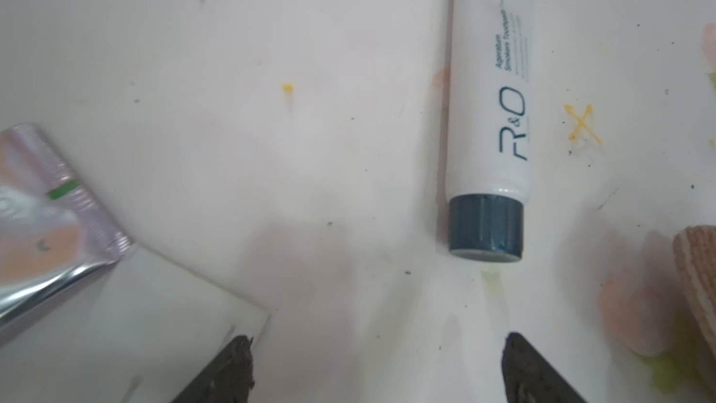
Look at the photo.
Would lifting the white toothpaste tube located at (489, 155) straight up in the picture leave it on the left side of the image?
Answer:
No.
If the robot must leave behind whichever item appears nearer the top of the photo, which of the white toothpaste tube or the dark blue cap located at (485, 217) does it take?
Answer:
The dark blue cap.
